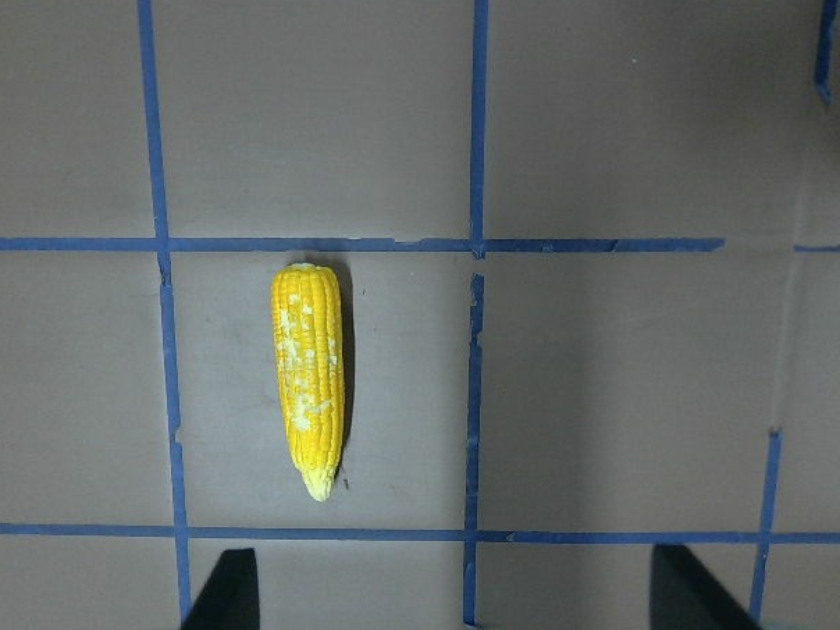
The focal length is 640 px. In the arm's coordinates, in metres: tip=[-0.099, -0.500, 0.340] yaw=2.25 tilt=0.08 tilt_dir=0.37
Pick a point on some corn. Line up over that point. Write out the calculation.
Corn: pixel (306, 313)
Where the gripper would land: (426, 322)
Offset right in the picture ≈ -0.085 m
Offset up in the picture ≈ 0.014 m
Picture right, in the arm's axes = (cos(yaw), sin(yaw)) = (cos(2.25), sin(2.25)) = (-0.628, 0.778)
Picture up, in the arm's axes = (-sin(yaw), cos(yaw)) = (-0.778, -0.628)
Move = offset right * picture right + offset up * picture up = -0.085 * (-0.628, 0.778) + 0.014 * (-0.778, -0.628) = (0.042, -0.075) m
New position = tip + move = (-0.099, -0.500) + (0.042, -0.075) = (-0.057, -0.575) m
Length of the move = sqrt(0.042^2 + (-0.075)^2) = 0.086 m
Lined up already (within 0.02 m)? 0.086 >= 0.02, so no
